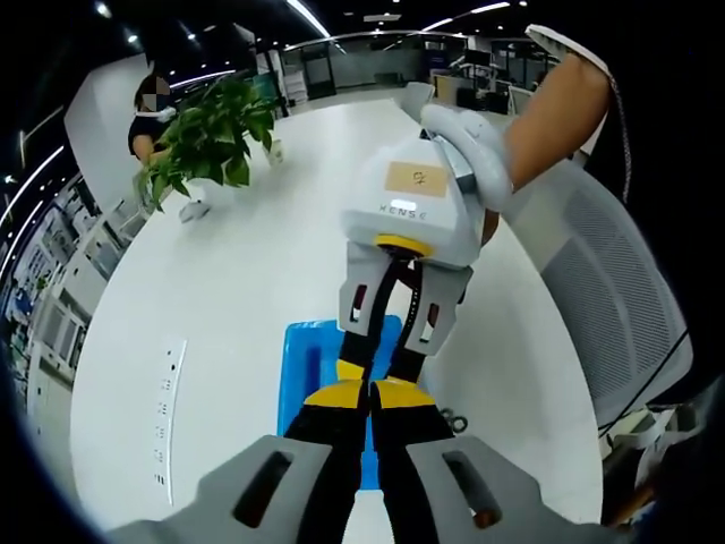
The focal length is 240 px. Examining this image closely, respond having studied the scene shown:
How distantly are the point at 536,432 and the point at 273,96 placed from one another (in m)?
1.982

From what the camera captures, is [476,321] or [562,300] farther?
[562,300]

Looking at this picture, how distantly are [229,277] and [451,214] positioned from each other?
403mm

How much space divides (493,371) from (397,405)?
0.207 metres

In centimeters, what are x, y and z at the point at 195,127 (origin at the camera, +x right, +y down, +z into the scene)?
(-37.4, -31.6, 34.4)

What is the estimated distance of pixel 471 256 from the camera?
0.361 feet

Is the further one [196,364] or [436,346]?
[196,364]

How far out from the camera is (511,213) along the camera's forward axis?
0.397 m

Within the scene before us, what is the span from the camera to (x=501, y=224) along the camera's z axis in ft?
1.257

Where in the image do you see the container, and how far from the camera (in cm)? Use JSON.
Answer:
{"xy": [304, 346], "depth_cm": 25.9}

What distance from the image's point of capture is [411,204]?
9.2cm

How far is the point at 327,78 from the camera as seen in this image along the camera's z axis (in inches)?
178.44

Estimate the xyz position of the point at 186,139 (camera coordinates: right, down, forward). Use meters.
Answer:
(-0.389, -0.286, 0.341)

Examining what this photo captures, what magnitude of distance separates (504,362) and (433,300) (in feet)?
0.552

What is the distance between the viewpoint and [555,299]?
0.325 metres

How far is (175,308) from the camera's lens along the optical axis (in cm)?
34.3

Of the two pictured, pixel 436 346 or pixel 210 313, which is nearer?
pixel 436 346

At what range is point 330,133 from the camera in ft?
2.813
